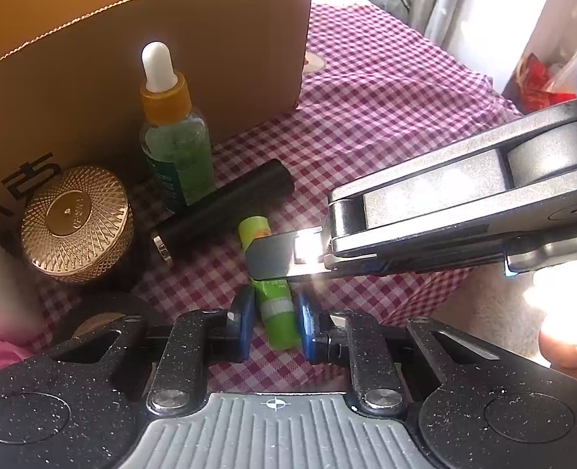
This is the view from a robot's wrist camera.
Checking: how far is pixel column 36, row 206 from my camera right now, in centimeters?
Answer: Along the camera's viewing axis, pixel column 36, row 206 is 13 cm out.
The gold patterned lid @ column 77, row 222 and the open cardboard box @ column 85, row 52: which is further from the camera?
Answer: Of the two, the gold patterned lid @ column 77, row 222 and the open cardboard box @ column 85, row 52, the farther is the gold patterned lid.
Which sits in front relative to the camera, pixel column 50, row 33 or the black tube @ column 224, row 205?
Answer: The nearer to the camera, of pixel column 50, row 33 and the black tube @ column 224, row 205, is pixel column 50, row 33.
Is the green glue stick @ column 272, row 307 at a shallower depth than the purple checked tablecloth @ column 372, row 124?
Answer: Yes.
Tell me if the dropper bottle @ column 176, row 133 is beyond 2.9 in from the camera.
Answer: Yes.
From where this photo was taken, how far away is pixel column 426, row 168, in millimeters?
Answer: The camera sees pixel column 426, row 168 at a depth of 81 mm.
